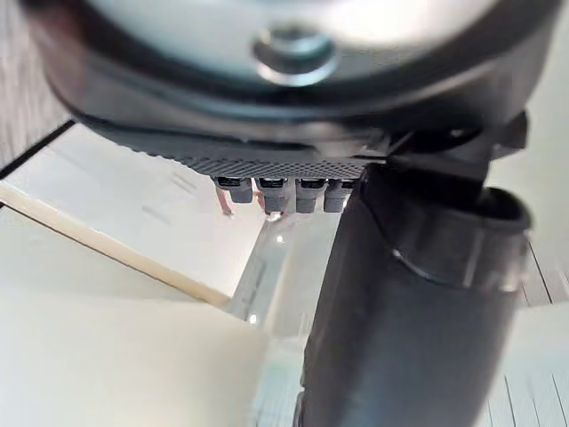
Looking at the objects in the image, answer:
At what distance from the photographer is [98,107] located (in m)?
0.05

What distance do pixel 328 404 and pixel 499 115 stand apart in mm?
67

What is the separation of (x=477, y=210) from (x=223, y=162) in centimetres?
5.1

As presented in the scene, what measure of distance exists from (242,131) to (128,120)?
0.86 inches

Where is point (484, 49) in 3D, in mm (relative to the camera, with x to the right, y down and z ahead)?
(27, -26, 37)

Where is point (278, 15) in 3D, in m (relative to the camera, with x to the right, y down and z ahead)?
(-0.002, -0.030, 0.038)

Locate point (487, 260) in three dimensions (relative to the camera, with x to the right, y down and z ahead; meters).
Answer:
(0.034, 0.006, 0.046)

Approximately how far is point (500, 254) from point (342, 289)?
3.0 centimetres

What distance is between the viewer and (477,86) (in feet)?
0.13

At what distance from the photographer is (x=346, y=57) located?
0.04 m

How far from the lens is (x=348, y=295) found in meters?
0.06

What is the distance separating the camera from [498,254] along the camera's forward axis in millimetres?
46

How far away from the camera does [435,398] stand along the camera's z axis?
5.4 cm

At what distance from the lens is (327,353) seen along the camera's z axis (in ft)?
0.20

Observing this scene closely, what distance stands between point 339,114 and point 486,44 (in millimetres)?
22

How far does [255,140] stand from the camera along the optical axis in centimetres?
4.8

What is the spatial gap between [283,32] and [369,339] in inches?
2.19

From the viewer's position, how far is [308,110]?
43 mm
